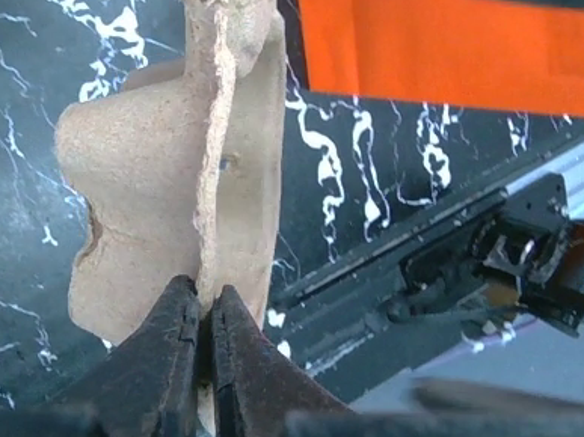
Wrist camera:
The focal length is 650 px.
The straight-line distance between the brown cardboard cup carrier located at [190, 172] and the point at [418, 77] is 12 in.
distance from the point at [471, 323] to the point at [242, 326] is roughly 23 in
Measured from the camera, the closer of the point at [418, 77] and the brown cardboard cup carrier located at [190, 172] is the brown cardboard cup carrier located at [190, 172].
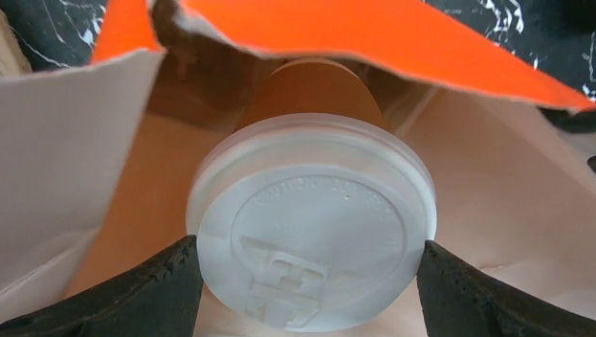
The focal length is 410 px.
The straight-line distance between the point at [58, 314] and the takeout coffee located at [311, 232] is 3 in.
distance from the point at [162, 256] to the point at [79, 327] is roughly 2 in
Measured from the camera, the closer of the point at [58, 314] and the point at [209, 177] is the point at [58, 314].
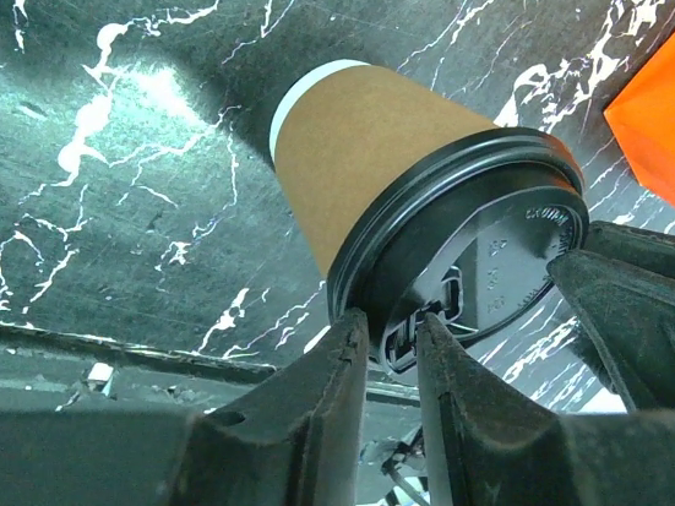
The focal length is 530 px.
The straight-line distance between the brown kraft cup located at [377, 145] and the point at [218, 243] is 4 in.
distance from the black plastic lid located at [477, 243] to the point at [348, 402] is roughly 2 in
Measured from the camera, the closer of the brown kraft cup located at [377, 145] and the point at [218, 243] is the brown kraft cup located at [377, 145].
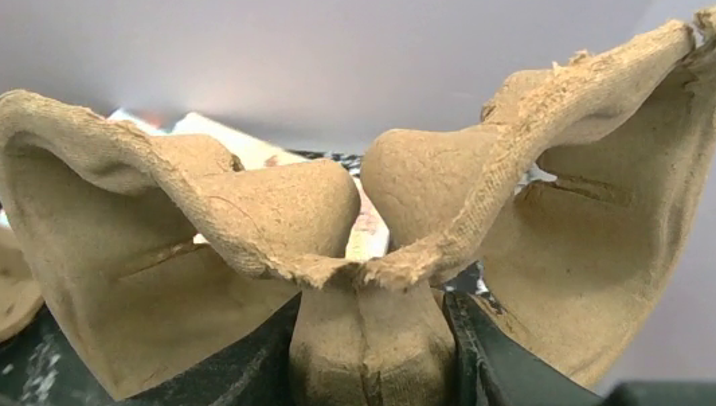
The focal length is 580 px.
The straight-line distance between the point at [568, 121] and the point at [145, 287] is 5 in.
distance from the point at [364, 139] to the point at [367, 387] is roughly 27 in
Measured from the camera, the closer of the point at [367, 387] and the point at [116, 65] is the point at [367, 387].
